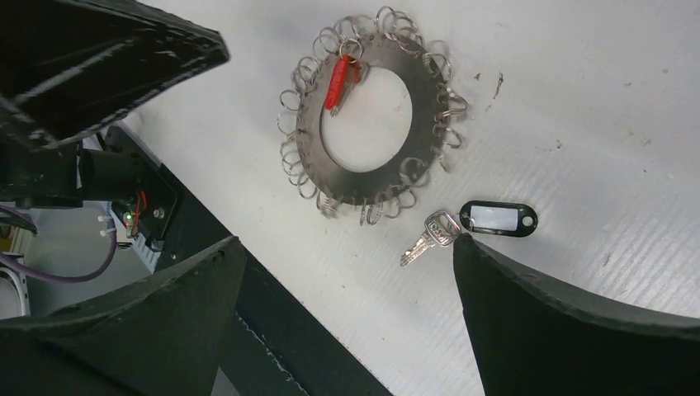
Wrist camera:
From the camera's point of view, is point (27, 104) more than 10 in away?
No.

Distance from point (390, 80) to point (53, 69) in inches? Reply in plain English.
Straight line: 8.4 in.

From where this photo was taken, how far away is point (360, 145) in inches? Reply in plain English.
Depth: 11.7 in.

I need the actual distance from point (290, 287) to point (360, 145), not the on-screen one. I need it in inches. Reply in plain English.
roughly 5.7 in

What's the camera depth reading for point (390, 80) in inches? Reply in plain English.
About 11.2 in.

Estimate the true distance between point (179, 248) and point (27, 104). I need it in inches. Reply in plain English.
About 12.3 in apart.

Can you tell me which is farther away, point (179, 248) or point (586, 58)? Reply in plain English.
Point (179, 248).

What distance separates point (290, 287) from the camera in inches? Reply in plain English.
Maybe 12.9 in.

